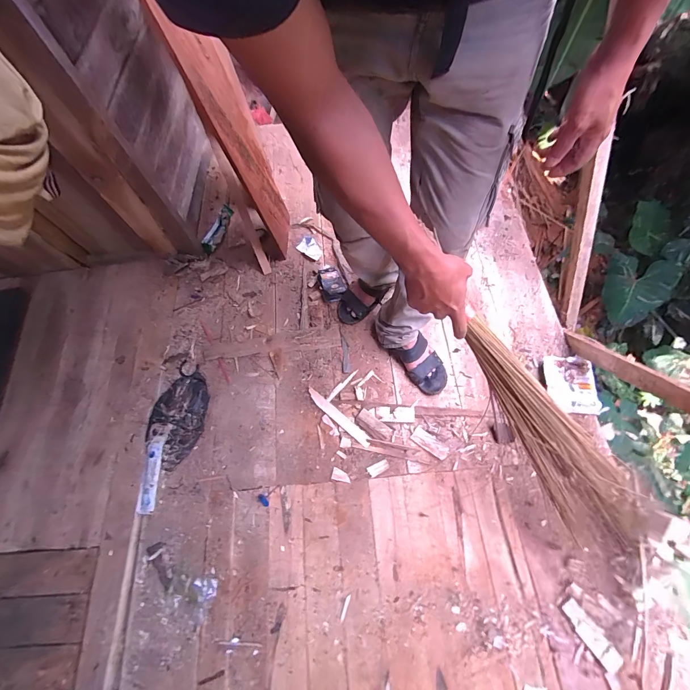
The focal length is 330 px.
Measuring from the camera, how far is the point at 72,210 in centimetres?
111.3

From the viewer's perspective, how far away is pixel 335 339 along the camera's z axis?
3.379ft

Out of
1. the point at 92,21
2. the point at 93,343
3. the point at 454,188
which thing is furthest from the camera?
the point at 93,343

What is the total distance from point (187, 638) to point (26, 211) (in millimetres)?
921

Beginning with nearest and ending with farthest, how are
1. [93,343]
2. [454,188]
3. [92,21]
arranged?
[454,188] → [92,21] → [93,343]

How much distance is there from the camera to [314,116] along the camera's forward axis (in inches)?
12.31

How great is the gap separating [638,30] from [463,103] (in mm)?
177

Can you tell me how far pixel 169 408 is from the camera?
3.116ft

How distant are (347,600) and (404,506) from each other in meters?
0.25

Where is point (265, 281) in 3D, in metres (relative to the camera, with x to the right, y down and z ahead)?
(-0.273, -0.220, 1.134)

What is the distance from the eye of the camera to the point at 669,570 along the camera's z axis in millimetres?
736

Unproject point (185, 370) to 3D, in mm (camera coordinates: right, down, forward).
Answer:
(-486, 77, 1003)

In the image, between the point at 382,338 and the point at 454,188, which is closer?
the point at 454,188

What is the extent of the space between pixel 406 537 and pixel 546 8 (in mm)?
986

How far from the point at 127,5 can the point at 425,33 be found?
3.322ft

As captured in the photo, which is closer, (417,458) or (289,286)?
(417,458)

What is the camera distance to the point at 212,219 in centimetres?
130.8

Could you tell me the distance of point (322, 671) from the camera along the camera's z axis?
2.390 feet

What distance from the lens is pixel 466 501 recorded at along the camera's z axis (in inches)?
33.04

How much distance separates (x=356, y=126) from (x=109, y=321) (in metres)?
1.13

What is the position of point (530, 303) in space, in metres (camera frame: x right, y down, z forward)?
(0.588, -0.132, 1.039)

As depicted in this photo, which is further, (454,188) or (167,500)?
(167,500)

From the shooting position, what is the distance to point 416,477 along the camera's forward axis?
2.840 feet
